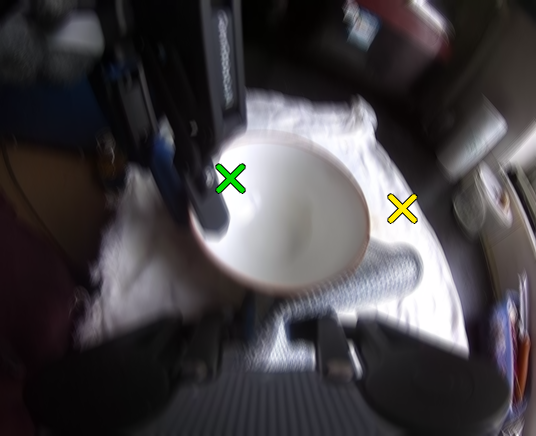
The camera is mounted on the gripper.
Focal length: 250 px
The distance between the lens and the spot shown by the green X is seventeen centimetres.
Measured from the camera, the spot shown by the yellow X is twenty-eight centimetres away.
